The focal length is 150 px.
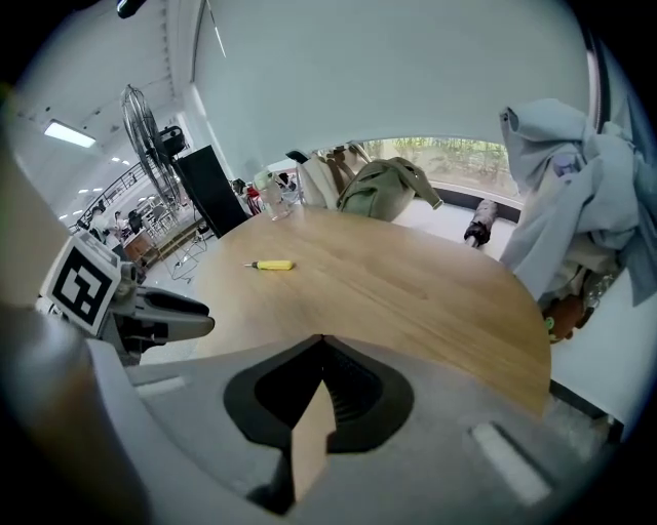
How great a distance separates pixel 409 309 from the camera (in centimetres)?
19.8

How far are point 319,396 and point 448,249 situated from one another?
32.0cm

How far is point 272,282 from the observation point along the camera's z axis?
1.052 ft

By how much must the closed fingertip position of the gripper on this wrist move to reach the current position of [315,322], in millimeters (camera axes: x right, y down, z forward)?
(-6, 45, 119)

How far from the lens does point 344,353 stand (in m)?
0.080

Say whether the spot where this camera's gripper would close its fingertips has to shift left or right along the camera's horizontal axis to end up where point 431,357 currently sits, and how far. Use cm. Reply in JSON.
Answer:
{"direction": "right", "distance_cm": 13.4}

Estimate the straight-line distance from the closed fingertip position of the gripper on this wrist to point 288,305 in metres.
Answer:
0.170

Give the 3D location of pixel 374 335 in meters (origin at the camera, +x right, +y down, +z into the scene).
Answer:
(0.066, 0.103, 0.187)

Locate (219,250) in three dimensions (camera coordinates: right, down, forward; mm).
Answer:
(-414, -29, 542)

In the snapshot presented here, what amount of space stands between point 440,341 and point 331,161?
21.51 inches

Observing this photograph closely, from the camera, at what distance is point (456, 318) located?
0.164m

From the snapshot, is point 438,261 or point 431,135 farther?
point 431,135

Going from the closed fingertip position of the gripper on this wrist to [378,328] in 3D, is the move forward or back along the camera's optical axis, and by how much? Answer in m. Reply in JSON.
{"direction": "forward", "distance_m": 0.086}

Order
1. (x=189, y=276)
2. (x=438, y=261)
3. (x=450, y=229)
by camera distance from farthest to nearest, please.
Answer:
(x=189, y=276) > (x=450, y=229) > (x=438, y=261)

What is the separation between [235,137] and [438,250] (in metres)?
2.060

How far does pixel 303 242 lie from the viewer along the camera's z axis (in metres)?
0.404

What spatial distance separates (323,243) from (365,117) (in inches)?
20.64

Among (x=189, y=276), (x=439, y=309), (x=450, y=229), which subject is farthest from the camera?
(x=189, y=276)

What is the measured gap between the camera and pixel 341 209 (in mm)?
478

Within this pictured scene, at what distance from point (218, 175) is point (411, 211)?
1670 millimetres

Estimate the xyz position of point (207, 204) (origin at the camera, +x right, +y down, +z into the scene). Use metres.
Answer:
(-1.141, -0.525, 1.267)

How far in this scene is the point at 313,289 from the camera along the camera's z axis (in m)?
0.276

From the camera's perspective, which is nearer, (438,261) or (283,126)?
(438,261)

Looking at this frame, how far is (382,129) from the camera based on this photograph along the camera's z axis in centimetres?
45.0

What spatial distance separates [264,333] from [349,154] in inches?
24.79

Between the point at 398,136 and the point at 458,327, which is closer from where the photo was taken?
the point at 458,327

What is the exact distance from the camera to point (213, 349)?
0.229 meters
